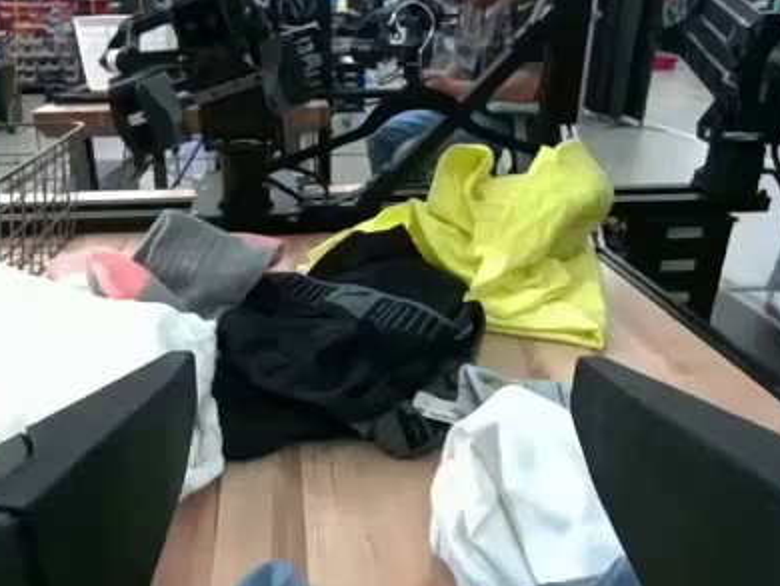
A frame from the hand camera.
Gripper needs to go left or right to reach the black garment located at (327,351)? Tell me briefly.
Left.
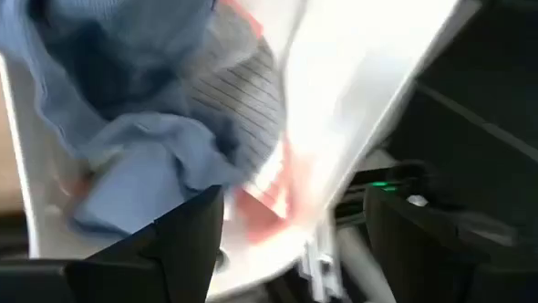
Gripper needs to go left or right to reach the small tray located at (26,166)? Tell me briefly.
Left.
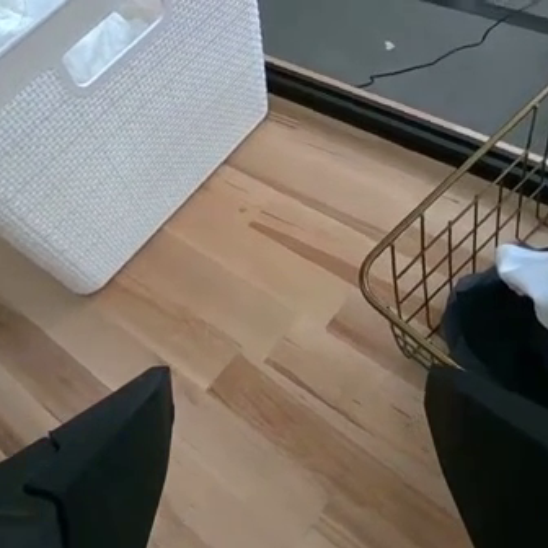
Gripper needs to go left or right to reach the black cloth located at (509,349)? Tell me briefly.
Right.
